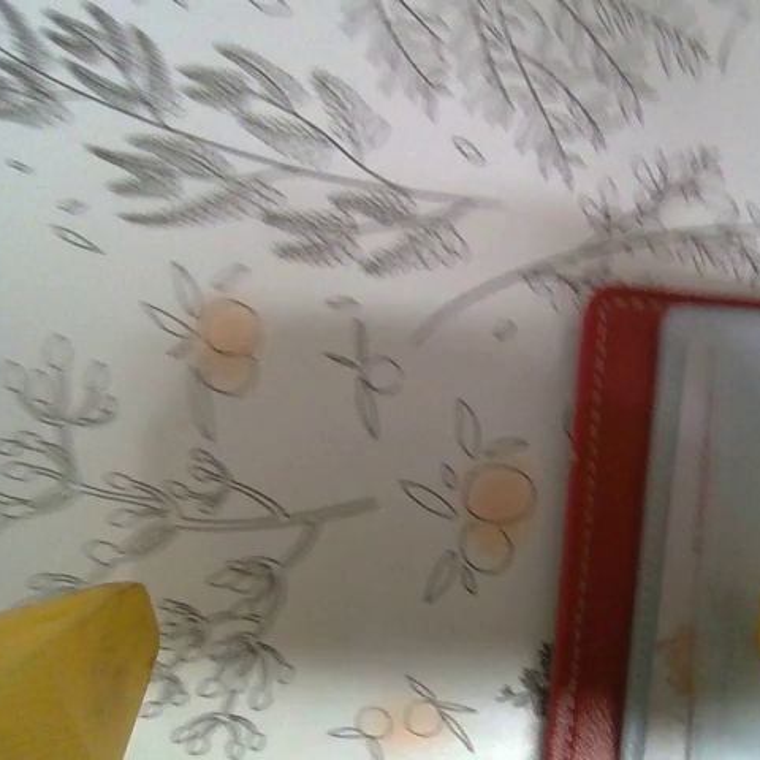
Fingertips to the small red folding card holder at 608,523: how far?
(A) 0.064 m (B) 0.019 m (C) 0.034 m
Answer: (C)
